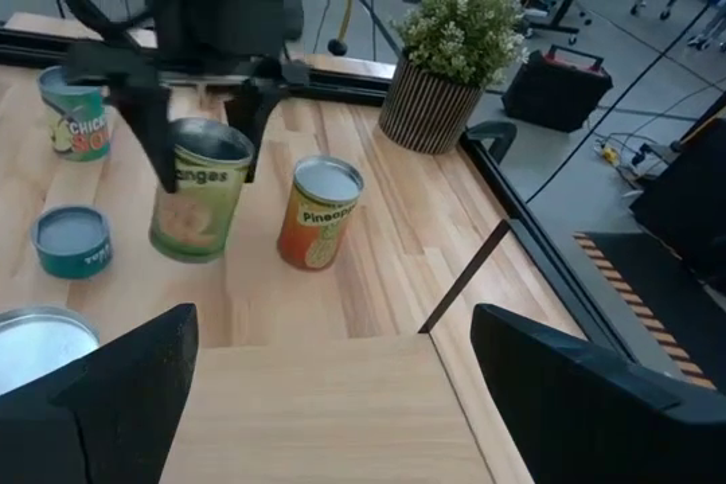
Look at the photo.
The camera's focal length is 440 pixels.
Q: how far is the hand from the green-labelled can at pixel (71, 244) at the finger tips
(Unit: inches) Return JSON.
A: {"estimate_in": 14.0}
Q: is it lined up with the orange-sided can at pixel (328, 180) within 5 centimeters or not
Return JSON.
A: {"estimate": true}
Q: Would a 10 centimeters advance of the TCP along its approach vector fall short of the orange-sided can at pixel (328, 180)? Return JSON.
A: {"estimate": true}
